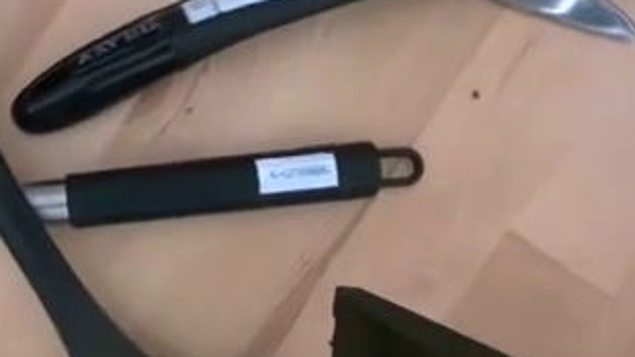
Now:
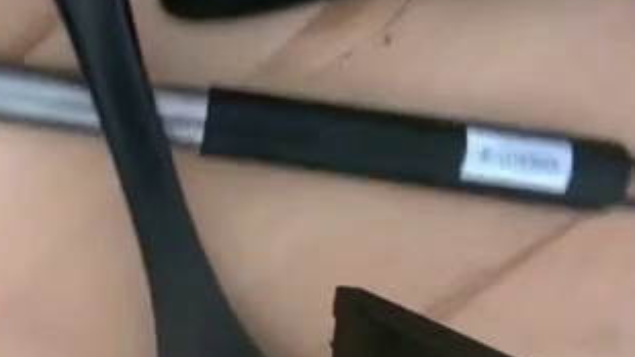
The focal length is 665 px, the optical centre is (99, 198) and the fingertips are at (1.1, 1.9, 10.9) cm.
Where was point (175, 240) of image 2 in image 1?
[70, 297]
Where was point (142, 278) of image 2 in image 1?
[55, 334]
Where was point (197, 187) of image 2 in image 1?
[78, 253]
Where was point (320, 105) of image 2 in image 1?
[151, 168]
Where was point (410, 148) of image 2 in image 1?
[221, 184]
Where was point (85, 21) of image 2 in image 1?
out of view
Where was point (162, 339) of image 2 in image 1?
out of view
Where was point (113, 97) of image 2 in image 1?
out of view
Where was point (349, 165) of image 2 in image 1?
[181, 206]
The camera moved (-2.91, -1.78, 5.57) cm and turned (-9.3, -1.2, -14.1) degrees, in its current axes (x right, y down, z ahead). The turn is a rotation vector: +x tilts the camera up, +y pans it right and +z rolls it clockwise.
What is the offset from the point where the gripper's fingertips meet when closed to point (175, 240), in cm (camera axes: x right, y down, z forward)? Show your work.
Match in image 1: (70, 297)
Lens distortion: small
Without the rotation = (70, 297) rotated by (9.3, 1.2, 14.1) degrees = (74, 181)
Disparity in x = 74 - 175 = -101 px
Pixels from centre = 74 - 99 = -25 px
Depth = (focal length * move right - pixels from centre * move ahead) / disparity = (665 * (-2.91) - (-25) * 5.57) / (-101) = (-1935.15 - (-139.25)) / (-101) = -1795.9 / (-101) = 17.8 cm
Right of the camera = (x - centre x) * depth / focal length = (175 - 99) * 17.8 / 665 = 2.0 cm
Down from the camera = (y - centre y) * depth / focal length = (240 - 198) * 17.8 / 665 = 1.1 cm
Offset = (right, down, depth) - fingertips = (2.0, 1.1, 17.8) - (1.1, 1.9, 10.9) = (0.9, -0.8, 6.9) cm
Would closing now pinch that exact spot? no
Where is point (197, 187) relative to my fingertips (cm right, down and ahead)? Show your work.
Match in image 1: (78, 253)
Lens distortion: small
Without the rotation = (78, 253) rotated by (9.3, 1.2, 14.1) degrees = (92, 141)
Disparity in x = 92 - 197 = -105 px
Pixels from centre = 92 - 99 = -7 px
Depth = (focal length * move right - pixels from centre * move ahead) / disparity = (665 * (-2.91) - (-7) * 5.57) / (-105) = (-1935.15 - (-38.99)) / (-105) = -1896.16 / (-105) = 18.1 cm
Right of the camera = (x - centre x) * depth / focal length = (197 - 99) * 18.1 / 665 = 2.7 cm
Down from the camera = (y - centre y) * depth / focal length = (187 - 198) * 18.1 / 665 = -0.3 cm
Offset = (right, down, depth) - fingertips = (2.7, -0.3, 18.1) - (1.1, 1.9, 10.9) = (1.6, -2.2, 7.2) cm
Would closing now pinch that exact spot? no
